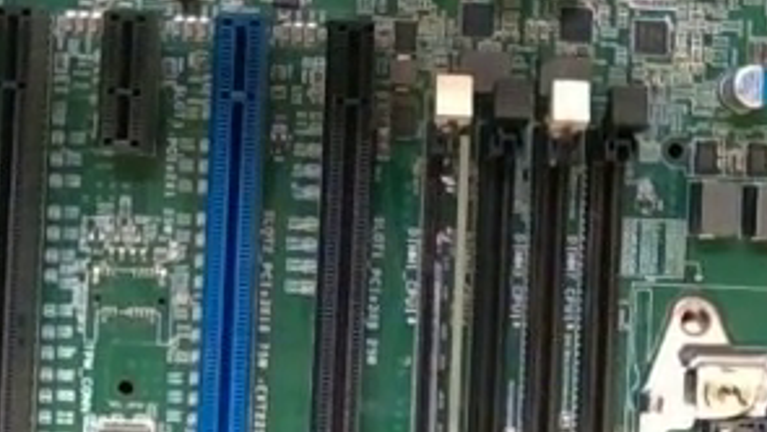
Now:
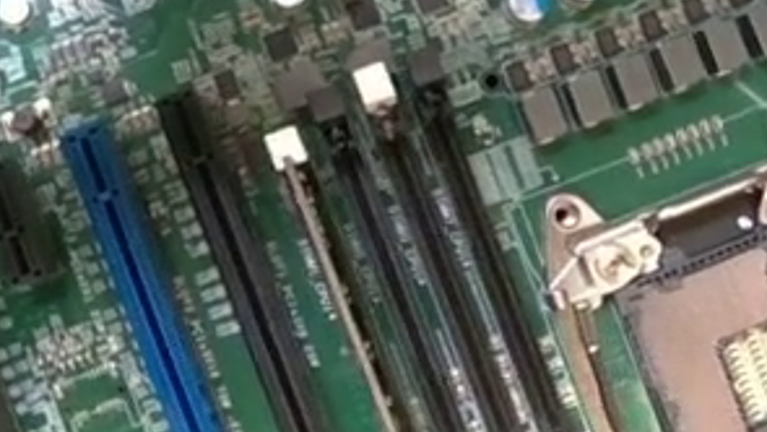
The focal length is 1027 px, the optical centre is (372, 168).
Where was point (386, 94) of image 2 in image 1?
[577, 118]
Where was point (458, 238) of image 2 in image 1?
[574, 296]
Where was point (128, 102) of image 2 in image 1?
[296, 11]
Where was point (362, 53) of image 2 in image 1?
[562, 65]
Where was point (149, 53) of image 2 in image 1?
out of view
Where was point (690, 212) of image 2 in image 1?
out of view
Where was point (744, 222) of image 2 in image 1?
out of view
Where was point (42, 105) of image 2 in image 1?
out of view
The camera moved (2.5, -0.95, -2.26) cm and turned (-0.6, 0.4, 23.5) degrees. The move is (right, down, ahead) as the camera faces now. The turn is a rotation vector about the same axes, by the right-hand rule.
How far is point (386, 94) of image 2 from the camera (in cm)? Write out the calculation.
Same point in image 1: (577, 118)
Lens distortion: small
With the camera's turn undone = (577, 118) rotated by (0.6, -0.4, -23.5) degrees = (531, 31)
Disparity in x = 531 - 386 = 145 px
Pixels from centre = 531 - 372 = 159 px
Depth = (focal length × move right - pixels from centre × move ahead) / disparity = (1027 × 2.5 - 159 × (-2.26)) / 145 = (2567.5 - (-359.34)) / 145 = 2926.84 / 145 = 20.2 cm
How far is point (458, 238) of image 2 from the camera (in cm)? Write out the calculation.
Same point in image 1: (574, 296)
Lens distortion: small
With the camera's turn undone = (574, 296) rotated by (0.6, -0.4, -23.5) degrees = (599, 196)
Disparity in x = 599 - 458 = 141 px
Pixels from centre = 599 - 372 = 227 px
Depth = (focal length × move right - pixels from centre × move ahead) / disparity = (1027 × 2.5 - 227 × (-2.26)) / 141 = (2567.5 - (-513.02)) / 141 = 3080.52 / 141 = 21.8 cm
